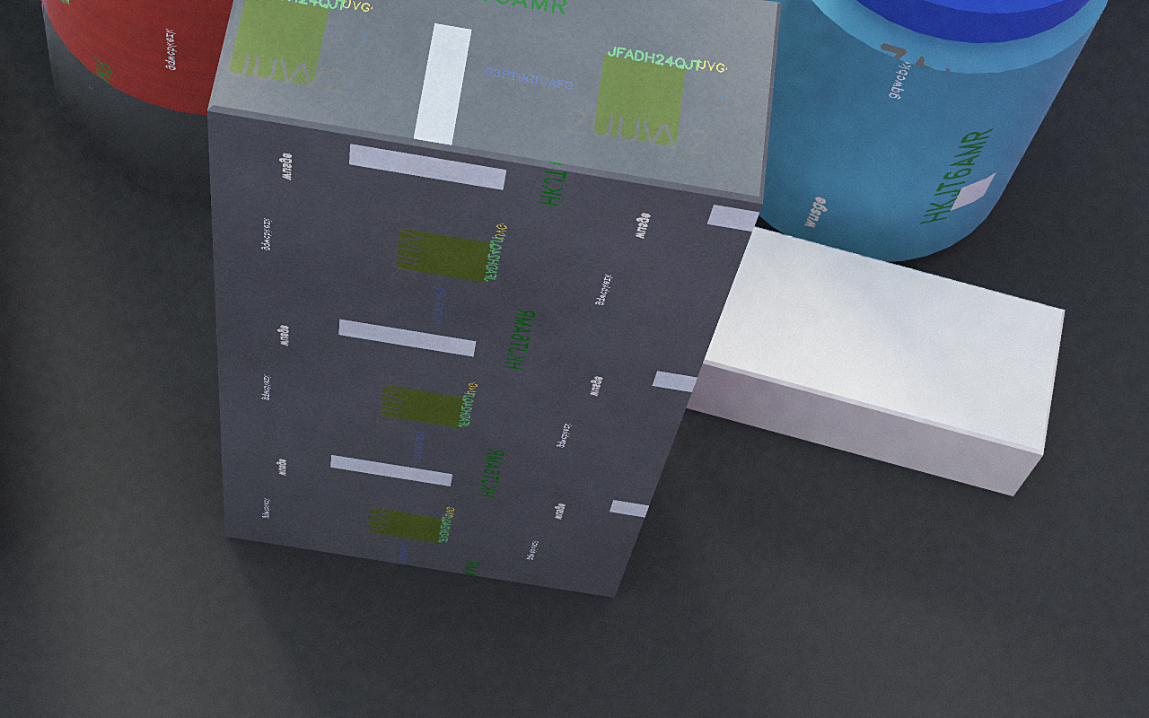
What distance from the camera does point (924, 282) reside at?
54.6cm

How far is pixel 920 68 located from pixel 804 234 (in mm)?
79

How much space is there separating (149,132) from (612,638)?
16.4 cm

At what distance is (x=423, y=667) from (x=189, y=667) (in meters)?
0.053

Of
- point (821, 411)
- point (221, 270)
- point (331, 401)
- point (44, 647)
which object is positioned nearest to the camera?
point (221, 270)

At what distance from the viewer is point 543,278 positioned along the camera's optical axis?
1.305 ft

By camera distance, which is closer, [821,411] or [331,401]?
[331,401]

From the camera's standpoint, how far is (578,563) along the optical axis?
0.509m

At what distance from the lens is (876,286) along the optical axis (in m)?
0.543

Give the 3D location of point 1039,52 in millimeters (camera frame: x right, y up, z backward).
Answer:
(104, 68, -499)

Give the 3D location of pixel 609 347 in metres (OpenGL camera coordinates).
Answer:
(0.007, 0.002, -0.417)

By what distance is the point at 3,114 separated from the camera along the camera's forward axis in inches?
22.27

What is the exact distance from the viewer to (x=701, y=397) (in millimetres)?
543

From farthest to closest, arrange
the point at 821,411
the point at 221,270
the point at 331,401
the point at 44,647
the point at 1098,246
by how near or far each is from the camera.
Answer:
1. the point at 1098,246
2. the point at 821,411
3. the point at 44,647
4. the point at 331,401
5. the point at 221,270

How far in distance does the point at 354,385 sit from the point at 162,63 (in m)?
0.110

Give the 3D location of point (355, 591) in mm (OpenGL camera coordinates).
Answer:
(-51, -54, -518)

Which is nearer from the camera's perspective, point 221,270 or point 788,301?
point 221,270

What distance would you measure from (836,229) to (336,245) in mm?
195

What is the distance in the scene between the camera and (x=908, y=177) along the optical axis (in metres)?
0.534

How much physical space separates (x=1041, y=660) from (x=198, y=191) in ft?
0.771

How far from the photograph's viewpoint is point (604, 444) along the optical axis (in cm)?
45.4

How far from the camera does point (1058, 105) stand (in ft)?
1.992

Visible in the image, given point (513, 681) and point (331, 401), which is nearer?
point (331, 401)
